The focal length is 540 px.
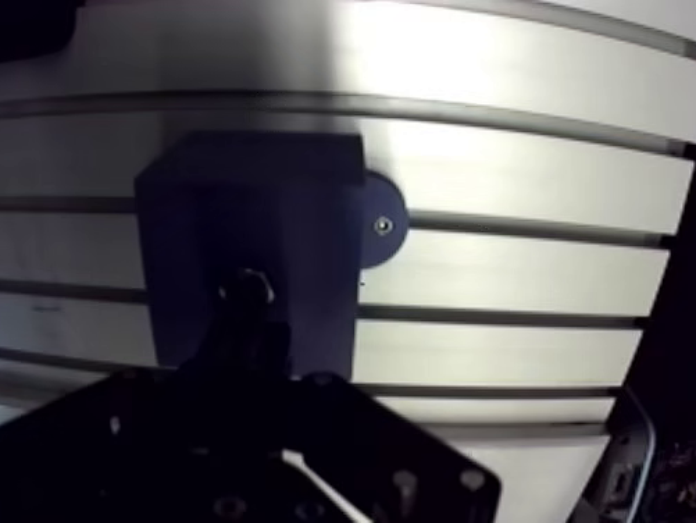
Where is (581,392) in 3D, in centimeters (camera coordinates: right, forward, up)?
(14.0, 29.1, -7.8)

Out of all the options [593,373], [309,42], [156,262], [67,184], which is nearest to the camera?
[156,262]

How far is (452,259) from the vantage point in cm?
24.9

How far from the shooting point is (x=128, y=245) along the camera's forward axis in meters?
0.25

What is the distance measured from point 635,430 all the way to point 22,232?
0.38 m

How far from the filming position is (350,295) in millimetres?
178

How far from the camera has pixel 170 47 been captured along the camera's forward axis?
0.20 meters

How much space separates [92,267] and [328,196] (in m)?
0.15

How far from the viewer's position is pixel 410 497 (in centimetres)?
9.5

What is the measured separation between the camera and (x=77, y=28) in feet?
0.65

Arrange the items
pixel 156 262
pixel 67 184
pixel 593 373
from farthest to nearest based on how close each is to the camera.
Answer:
1. pixel 593 373
2. pixel 67 184
3. pixel 156 262

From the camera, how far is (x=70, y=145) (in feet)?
0.73

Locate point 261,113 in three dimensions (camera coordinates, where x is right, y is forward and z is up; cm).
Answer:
(-3.7, 21.9, 6.3)

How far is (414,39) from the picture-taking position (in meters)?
0.20

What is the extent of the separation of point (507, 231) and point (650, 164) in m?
0.08

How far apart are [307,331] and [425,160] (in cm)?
9.4

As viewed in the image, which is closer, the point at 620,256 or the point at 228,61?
the point at 228,61

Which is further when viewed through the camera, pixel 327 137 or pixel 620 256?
pixel 620 256

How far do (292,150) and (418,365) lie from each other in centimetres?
13.7

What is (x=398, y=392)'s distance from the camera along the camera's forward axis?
28.9cm

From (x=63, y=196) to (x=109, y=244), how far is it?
0.04 metres

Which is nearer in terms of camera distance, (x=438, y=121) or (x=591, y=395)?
(x=438, y=121)

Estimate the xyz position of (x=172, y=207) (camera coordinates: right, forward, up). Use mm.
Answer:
(-56, 164, 17)
